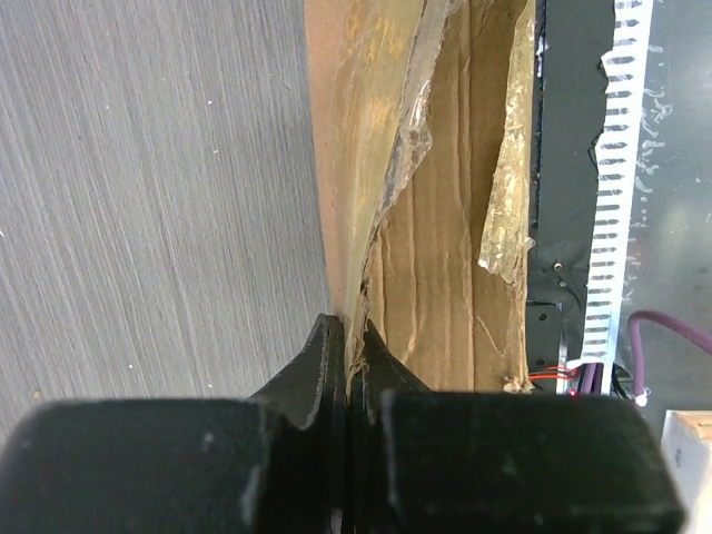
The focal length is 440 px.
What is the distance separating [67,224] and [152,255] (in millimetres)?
73

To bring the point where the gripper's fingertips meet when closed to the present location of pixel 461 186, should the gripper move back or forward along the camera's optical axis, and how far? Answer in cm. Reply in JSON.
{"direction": "back", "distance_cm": 2.5}

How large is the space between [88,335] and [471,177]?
0.383 m

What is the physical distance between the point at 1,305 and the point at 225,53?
0.294 m

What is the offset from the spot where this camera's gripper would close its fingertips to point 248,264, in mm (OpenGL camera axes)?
(-84, 22, -202)

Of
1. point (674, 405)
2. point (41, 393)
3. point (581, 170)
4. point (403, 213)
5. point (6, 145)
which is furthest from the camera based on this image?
point (41, 393)

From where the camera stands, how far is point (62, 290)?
0.370 metres

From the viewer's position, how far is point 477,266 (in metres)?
0.128

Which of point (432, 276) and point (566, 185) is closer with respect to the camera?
point (432, 276)

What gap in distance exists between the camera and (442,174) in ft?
0.408

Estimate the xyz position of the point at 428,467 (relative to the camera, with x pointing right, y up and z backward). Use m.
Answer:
(0.005, -0.014, -0.031)

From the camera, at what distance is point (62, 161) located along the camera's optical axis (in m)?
0.335

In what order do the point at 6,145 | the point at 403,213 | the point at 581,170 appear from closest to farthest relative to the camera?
the point at 403,213
the point at 581,170
the point at 6,145

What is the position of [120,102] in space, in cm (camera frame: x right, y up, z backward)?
(-17.4, 12.3, -31.9)

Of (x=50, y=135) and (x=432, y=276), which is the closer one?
(x=432, y=276)

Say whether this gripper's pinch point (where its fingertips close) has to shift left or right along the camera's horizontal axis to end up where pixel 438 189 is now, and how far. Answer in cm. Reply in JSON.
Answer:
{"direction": "right", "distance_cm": 2.7}

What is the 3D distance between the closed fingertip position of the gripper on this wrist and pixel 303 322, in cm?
22.1

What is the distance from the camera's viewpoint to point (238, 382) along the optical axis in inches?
15.22

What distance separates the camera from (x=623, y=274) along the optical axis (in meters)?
0.333

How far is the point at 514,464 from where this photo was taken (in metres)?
0.031

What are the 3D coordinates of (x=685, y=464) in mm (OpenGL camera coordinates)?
(260, -154, -342)

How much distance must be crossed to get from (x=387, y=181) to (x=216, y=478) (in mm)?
73

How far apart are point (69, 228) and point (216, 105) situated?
0.162m

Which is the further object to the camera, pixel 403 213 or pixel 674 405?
pixel 674 405

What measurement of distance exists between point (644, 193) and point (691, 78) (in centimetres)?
7.8

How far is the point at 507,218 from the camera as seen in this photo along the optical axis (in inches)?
4.66

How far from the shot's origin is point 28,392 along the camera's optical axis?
1.328ft
